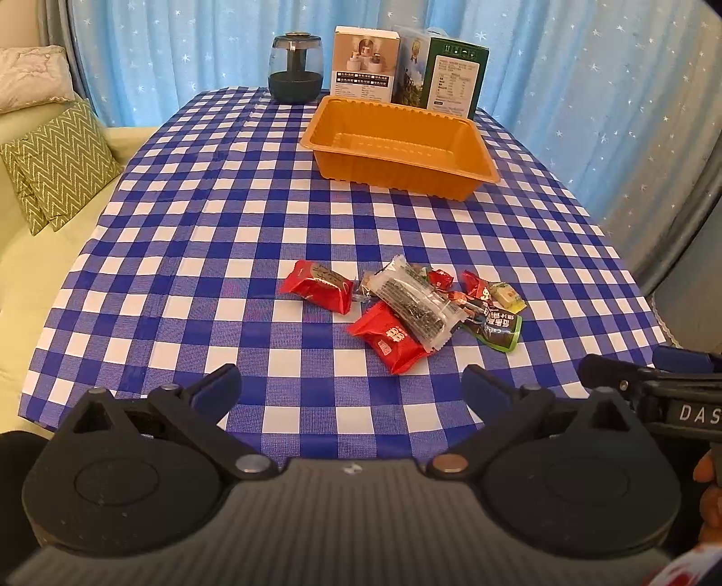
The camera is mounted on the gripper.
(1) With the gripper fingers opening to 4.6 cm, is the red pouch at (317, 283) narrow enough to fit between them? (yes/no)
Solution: yes
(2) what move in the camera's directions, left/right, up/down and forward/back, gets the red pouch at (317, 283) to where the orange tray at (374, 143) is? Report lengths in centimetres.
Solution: right by 7.2 cm / up by 24.6 cm / forward by 24.9 cm
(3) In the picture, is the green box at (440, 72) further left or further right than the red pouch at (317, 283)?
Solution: right
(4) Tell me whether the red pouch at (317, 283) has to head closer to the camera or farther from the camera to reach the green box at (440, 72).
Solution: farther
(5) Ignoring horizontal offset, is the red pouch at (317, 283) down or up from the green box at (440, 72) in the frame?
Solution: down
